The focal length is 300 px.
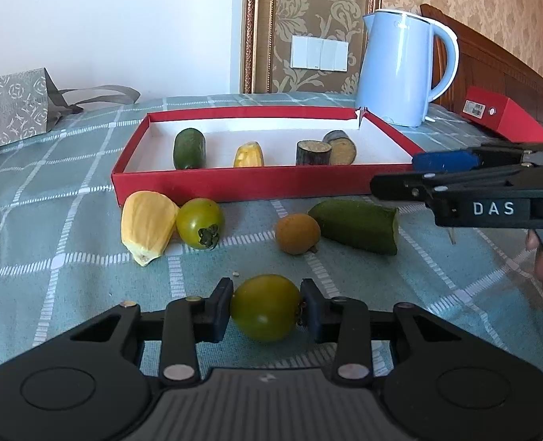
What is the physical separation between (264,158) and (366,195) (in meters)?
0.120

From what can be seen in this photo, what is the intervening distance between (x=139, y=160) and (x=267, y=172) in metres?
0.154

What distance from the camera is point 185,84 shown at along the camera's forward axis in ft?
2.324

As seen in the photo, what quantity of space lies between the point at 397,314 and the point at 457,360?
32 millimetres

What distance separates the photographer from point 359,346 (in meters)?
0.072

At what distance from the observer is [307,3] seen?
611 millimetres

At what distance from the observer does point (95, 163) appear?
0.306 metres

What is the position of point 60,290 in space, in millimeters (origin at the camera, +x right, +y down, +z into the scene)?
(-137, 46, 154)

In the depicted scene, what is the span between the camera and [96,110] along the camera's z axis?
50.4 cm

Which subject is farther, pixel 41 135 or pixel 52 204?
pixel 41 135

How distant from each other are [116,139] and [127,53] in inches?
16.36

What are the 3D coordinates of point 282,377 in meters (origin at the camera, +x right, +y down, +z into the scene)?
(0.003, 0.035, 0.060)

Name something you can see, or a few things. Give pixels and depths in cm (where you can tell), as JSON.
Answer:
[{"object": "green tomato", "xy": [266, 307], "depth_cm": 12.6}, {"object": "light blue kettle", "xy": [402, 69], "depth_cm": 47.7}, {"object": "red tray", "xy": [262, 183], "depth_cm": 24.4}, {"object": "red box", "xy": [503, 120], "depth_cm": 52.0}, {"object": "grey paper bag", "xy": [0, 109]}, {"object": "cut cucumber", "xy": [355, 224], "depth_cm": 20.6}]

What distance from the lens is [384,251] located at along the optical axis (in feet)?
0.671

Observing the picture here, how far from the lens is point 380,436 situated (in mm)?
41

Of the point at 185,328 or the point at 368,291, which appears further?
the point at 368,291

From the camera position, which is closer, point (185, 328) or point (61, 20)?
point (185, 328)

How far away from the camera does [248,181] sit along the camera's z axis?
0.787ft
